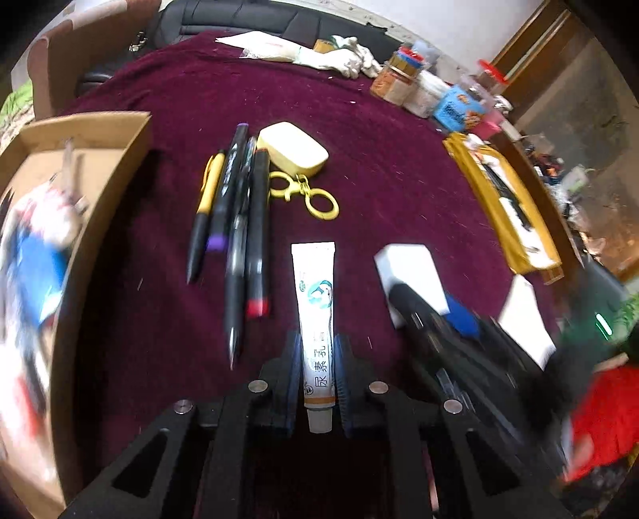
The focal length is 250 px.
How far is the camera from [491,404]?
0.08 meters

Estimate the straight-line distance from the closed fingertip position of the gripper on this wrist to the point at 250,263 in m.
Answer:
0.06

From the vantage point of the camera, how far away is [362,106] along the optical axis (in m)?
0.35

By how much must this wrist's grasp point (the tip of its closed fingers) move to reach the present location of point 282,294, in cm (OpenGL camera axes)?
(-2.2, 2.2, -3.2)

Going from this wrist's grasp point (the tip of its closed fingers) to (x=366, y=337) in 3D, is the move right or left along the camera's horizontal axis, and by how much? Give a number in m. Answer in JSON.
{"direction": "right", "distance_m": 0.037}

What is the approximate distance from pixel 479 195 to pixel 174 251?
0.47 meters

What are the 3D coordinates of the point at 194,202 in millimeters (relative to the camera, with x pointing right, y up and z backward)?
(-90, 54, -162)

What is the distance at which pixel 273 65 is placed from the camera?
32.6 cm

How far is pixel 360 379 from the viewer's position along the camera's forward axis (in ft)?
0.28

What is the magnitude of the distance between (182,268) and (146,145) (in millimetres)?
119

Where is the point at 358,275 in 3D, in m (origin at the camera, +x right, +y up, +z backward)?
(0.034, 0.000, -0.193)

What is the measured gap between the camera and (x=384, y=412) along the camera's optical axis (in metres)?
0.07

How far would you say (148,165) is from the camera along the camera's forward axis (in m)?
0.16

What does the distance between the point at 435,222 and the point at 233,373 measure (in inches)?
10.50

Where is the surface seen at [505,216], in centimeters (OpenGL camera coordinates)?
(32.5, 10.0, -31.8)

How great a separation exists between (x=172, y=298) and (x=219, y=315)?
3.2 cm

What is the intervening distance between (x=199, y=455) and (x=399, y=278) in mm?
164

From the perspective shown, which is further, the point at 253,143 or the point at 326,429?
the point at 253,143

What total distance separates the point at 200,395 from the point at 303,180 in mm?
186

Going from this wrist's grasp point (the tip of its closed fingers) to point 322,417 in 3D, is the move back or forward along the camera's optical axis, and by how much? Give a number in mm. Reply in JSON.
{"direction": "back", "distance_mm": 25}

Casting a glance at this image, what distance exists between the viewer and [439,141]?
0.42m

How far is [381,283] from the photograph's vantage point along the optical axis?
0.20 m

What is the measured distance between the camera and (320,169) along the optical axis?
0.725ft

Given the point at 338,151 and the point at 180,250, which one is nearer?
the point at 180,250

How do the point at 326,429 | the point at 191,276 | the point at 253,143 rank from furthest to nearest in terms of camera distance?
the point at 253,143, the point at 191,276, the point at 326,429

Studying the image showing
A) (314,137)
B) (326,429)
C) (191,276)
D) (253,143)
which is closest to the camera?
(326,429)

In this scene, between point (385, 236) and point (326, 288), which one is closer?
point (326, 288)
